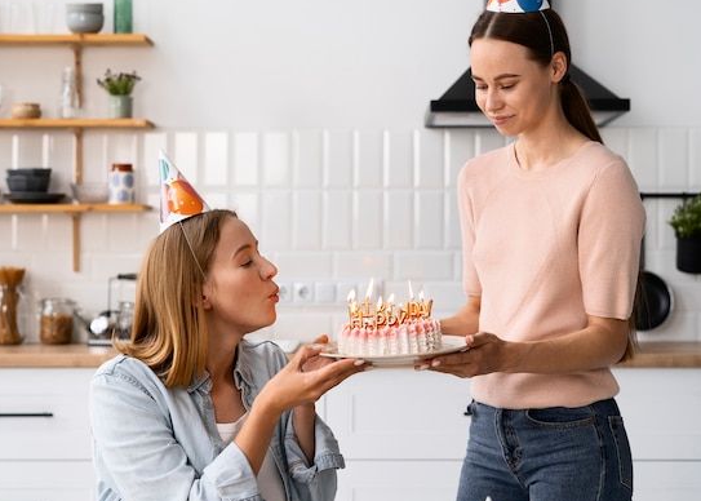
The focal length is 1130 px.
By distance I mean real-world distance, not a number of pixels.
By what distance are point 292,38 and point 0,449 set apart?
1741mm

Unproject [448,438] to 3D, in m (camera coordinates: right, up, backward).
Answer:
(0.30, -0.58, -3.47)

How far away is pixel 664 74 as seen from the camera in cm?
408

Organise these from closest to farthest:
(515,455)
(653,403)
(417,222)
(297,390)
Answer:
(297,390)
(515,455)
(653,403)
(417,222)

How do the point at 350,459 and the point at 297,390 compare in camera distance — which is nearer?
the point at 297,390

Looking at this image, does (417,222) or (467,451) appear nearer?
(467,451)

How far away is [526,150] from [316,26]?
86.1 inches

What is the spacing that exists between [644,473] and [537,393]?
168cm

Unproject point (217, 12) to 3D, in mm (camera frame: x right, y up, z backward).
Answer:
(-481, 861, -4079)

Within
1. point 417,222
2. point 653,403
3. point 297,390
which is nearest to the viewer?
point 297,390

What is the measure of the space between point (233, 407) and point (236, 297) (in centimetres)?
19

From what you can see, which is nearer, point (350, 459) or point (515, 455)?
point (515, 455)

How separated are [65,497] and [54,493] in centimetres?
3

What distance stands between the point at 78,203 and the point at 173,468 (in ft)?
8.02

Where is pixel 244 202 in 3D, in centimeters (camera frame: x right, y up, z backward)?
(-38, 17, -408)

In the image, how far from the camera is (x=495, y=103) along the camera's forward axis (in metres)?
1.93

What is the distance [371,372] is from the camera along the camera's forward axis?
345 centimetres

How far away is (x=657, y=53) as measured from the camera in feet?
13.4

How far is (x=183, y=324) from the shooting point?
70.8 inches

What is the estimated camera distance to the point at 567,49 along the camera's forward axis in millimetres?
1988

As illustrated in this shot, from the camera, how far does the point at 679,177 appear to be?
4.07 m

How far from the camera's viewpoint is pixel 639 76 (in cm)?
407

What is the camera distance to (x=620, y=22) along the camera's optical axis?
4074 millimetres
